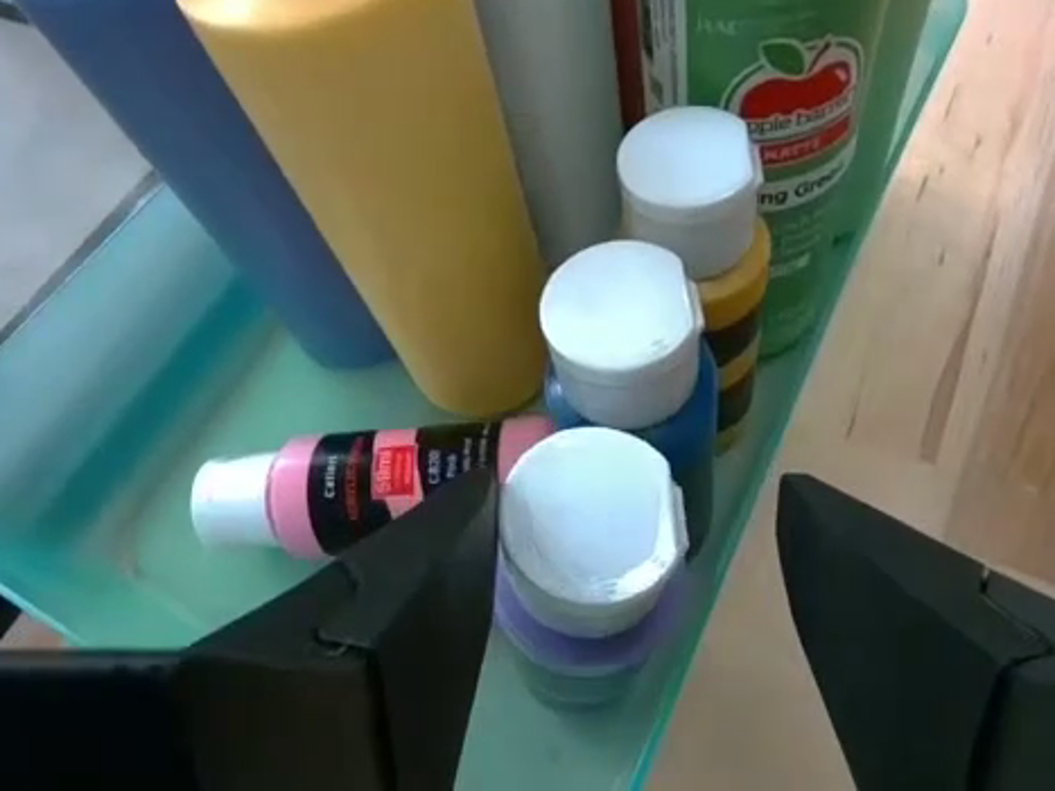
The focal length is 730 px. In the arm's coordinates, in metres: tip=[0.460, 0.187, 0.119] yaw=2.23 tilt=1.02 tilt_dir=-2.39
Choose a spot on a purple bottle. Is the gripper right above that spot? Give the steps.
Purple bottle: at (583, 570)
Where the gripper would land: (643, 518)
Gap right in the picture ≈ -0.008 m
Gap up in the picture ≈ -0.010 m
Picture right, in the arm's axes = (cos(yaw), sin(yaw)) = (cos(2.23), sin(2.23)) = (-0.612, 0.790)
Picture up, in the arm's axes = (-sin(yaw), cos(yaw)) = (-0.790, -0.612)
Move = gap right × picture right + gap up × picture up = -0.008 × (-0.612, 0.790) + (-0.010) × (-0.790, -0.612) = (0.013, 0.000) m
Goal = tip + move = (0.460, 0.187) + (0.013, 0.000) = (0.473, 0.187) m
Length of the move = √(0.013² + 0.000²) = 0.013 m
Lined up (within 0.02 m)? 0.013 < 0.02, so yes
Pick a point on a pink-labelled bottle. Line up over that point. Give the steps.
Pink-labelled bottle: at (358, 471)
Where the gripper would land: (643, 518)
Gap right in the picture ≈ -0.072 m
Gap up in the picture ≈ 0.044 m
Picture right, in the arm's axes = (cos(yaw), sin(yaw)) = (cos(2.23), sin(2.23)) = (-0.612, 0.790)
Picture up, in the arm's axes = (-sin(yaw), cos(yaw)) = (-0.790, -0.612)
Move = gap right × picture right + gap up × picture up = -0.072 × (-0.612, 0.790) + 0.044 × (-0.790, -0.612) = (0.009, -0.084) m
Goal = tip + move = (0.460, 0.187) + (0.009, -0.084) = (0.469, 0.103) m
Length of the move = √(0.009² + (-0.084)²) = 0.084 m
Lined up to begin with (within 0.02 m)? 0.084 ≥ 0.02, so no
